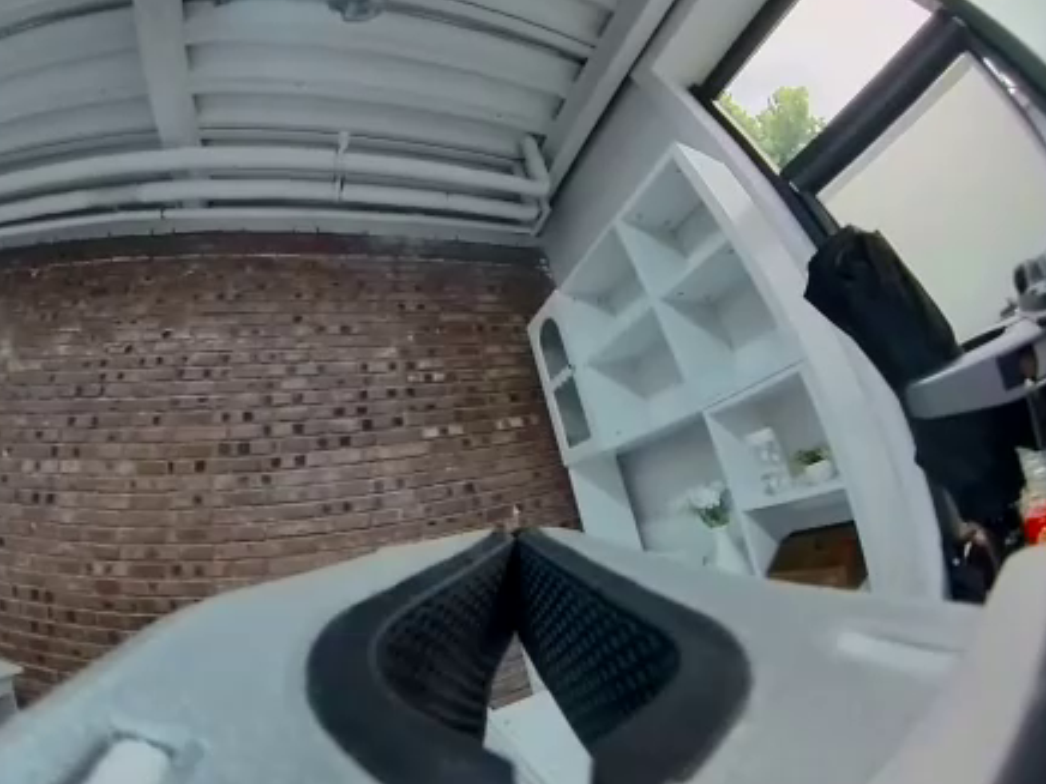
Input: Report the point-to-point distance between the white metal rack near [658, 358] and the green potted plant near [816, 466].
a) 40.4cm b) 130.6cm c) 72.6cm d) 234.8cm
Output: c
